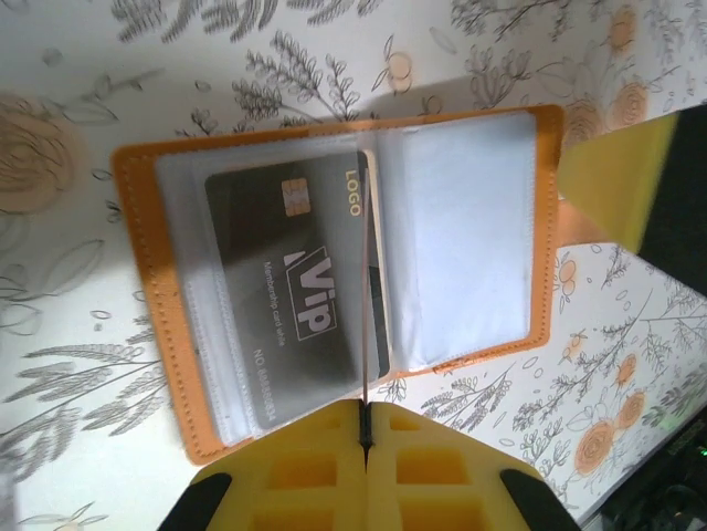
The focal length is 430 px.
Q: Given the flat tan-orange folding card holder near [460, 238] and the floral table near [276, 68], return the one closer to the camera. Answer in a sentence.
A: Between the flat tan-orange folding card holder near [460, 238] and the floral table near [276, 68], the one that comes first in depth is the floral table.
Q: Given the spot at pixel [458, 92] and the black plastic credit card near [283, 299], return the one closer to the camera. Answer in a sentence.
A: Between the spot at pixel [458, 92] and the black plastic credit card near [283, 299], the one that comes first in depth is the black plastic credit card near [283, 299].
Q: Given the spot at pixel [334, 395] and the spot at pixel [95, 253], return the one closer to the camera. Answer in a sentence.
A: Between the spot at pixel [334, 395] and the spot at pixel [95, 253], the one that comes first in depth is the spot at pixel [95, 253].
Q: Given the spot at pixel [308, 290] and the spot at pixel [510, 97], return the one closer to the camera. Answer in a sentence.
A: Between the spot at pixel [308, 290] and the spot at pixel [510, 97], the one that comes first in depth is the spot at pixel [308, 290].
